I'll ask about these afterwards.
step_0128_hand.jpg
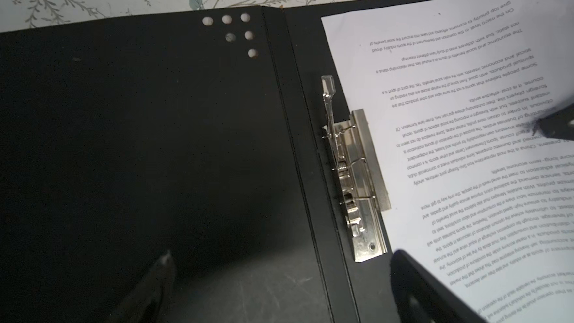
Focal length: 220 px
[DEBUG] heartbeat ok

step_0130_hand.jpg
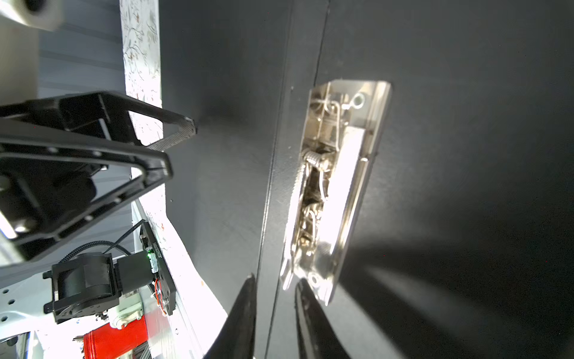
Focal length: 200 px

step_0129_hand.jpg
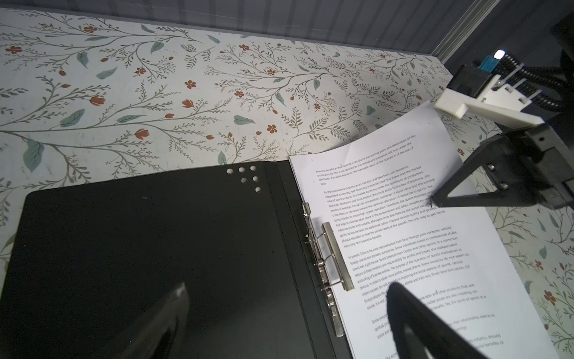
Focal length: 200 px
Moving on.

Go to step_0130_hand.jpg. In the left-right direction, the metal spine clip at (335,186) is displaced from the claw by 1.1 inches right.
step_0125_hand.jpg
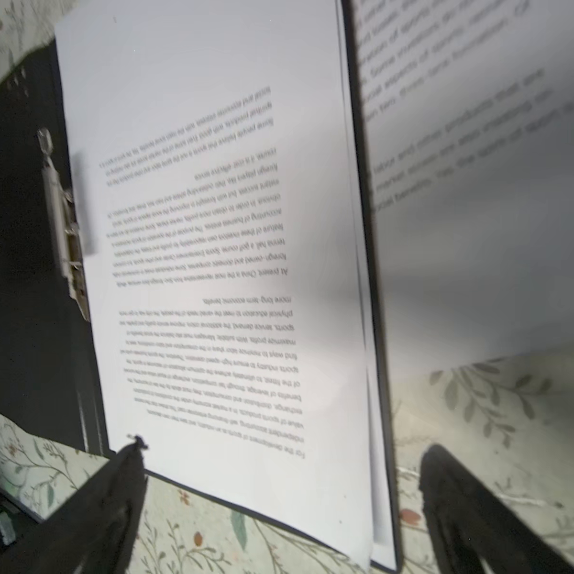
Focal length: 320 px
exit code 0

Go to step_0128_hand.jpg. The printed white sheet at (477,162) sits 8.2 inches from the gripper's fingertips.
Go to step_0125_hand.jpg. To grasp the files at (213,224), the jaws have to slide left.
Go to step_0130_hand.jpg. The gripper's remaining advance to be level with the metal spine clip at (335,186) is 0.6 inches.
